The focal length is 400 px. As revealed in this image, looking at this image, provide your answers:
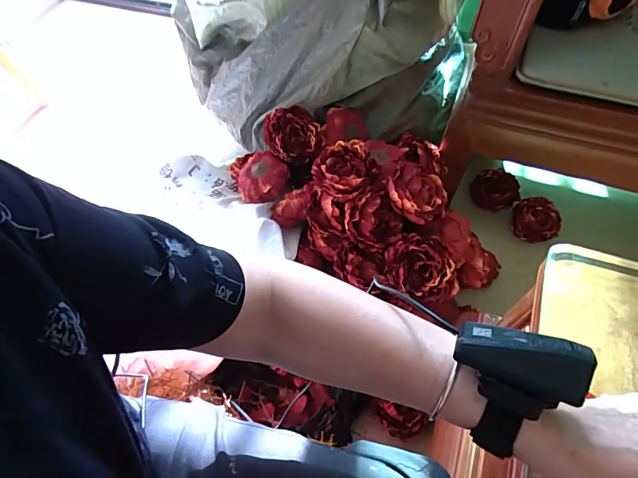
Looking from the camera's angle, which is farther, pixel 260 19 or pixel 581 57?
pixel 260 19

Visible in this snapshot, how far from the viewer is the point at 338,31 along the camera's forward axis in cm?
74.9

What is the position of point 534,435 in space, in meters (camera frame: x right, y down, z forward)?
(0.130, 0.119, 0.243)

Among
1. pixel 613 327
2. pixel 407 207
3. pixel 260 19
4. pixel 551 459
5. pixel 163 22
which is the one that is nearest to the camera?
pixel 551 459

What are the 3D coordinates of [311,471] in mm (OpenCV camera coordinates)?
(-7, 207, 354)

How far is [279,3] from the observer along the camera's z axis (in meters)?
0.792

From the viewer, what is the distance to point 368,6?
2.383ft

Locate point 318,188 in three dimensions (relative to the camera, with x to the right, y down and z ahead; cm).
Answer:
(-0.2, -9.0, 70.3)

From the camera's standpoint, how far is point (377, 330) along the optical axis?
0.278 metres

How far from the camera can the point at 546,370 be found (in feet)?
0.736

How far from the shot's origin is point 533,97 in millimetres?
690

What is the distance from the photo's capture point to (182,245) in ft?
0.877

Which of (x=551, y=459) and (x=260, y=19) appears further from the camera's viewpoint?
(x=260, y=19)

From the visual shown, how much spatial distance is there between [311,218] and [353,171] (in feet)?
0.389

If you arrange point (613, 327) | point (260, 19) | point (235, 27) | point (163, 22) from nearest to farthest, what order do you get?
1. point (613, 327)
2. point (260, 19)
3. point (235, 27)
4. point (163, 22)

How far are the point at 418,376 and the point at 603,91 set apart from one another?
631 millimetres

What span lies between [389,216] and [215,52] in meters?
0.647

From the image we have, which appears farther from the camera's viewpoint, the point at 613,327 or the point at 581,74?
the point at 581,74

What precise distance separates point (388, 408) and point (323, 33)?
0.706m

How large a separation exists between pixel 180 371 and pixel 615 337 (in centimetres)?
62.9

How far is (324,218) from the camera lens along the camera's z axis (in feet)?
2.417

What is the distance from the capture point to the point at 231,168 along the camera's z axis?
911 mm

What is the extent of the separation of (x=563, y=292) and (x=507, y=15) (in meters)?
0.478
